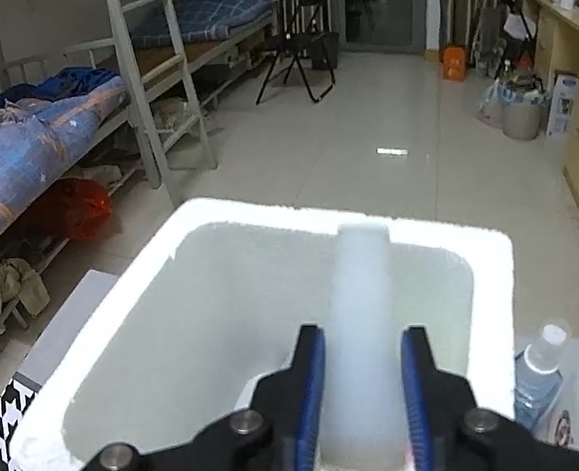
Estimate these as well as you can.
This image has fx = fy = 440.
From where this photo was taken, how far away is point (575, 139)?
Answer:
Looks like 1572 mm.
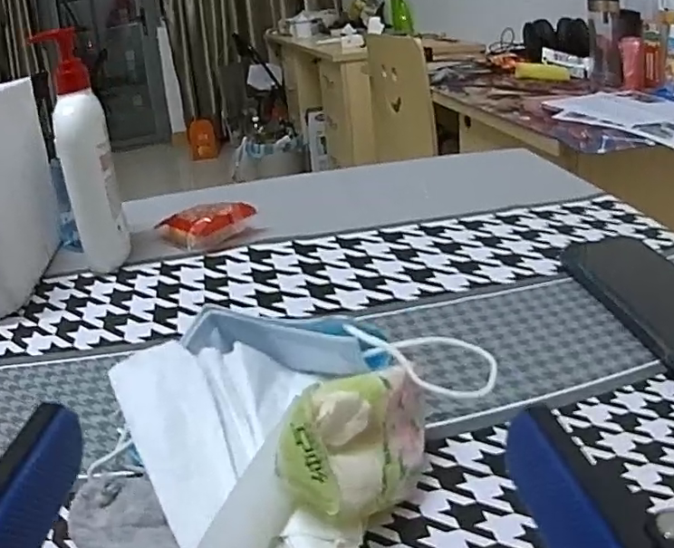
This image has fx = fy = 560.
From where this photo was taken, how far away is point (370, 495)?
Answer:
Looks like 176 mm.
